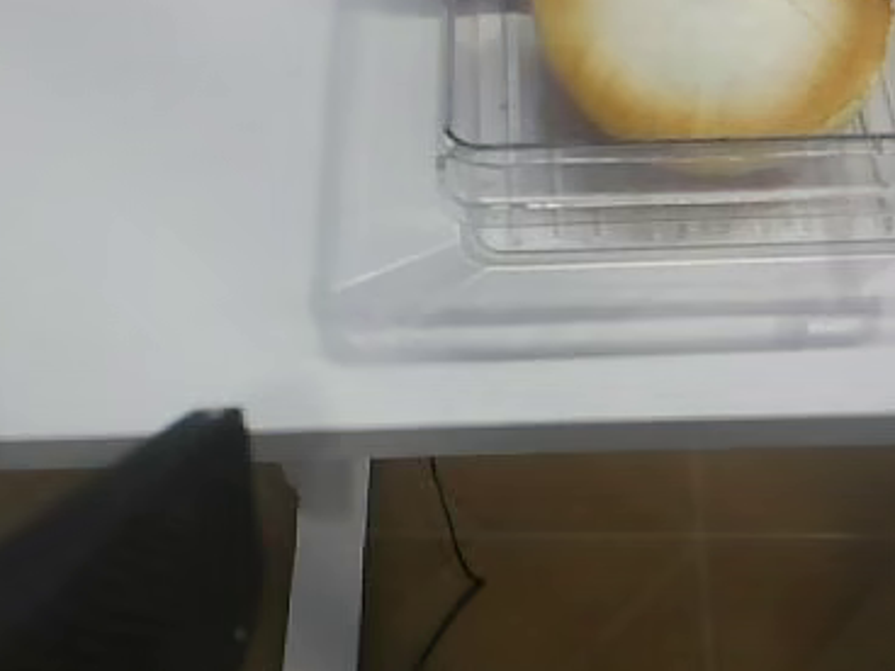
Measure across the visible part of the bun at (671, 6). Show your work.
True size ~ 9.6 cm
Endpoints: (536, 10), (888, 1)
Apparent size = sqrt((888 - 536)**2 + (10 - 1)**2) = 352 px
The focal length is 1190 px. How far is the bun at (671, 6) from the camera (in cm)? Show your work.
Distance = focal length * true size / apparent size = 1190 * 9.6 / 352 = 32.5 cm
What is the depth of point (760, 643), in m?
1.10
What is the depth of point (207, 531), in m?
0.11
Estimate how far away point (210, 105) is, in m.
0.34
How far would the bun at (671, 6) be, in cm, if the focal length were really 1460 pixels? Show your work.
Distance = focal length * true size / apparent size = 1460 * 9.6 / 352 = 39.8 cm
